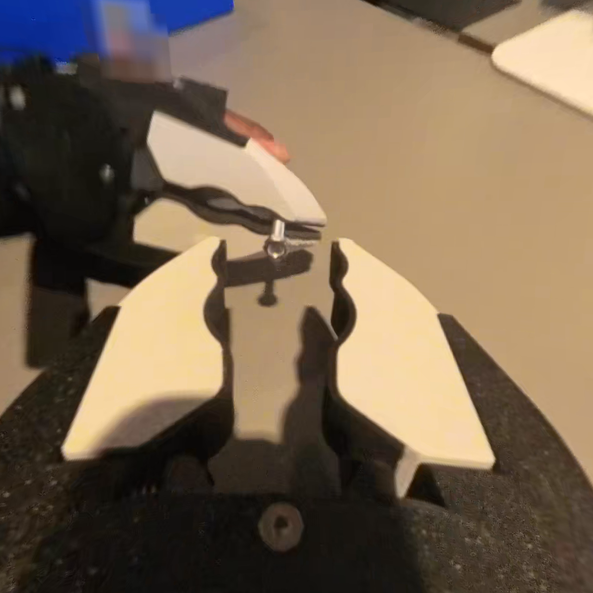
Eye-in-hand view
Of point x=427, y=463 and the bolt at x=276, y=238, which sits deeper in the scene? the bolt at x=276, y=238
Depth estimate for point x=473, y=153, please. ~26.6 cm
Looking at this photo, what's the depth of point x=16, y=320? ~21.6 cm
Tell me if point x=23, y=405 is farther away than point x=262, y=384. no
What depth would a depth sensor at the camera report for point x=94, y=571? ~4.6 cm
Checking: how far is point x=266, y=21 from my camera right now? ~40.0 cm
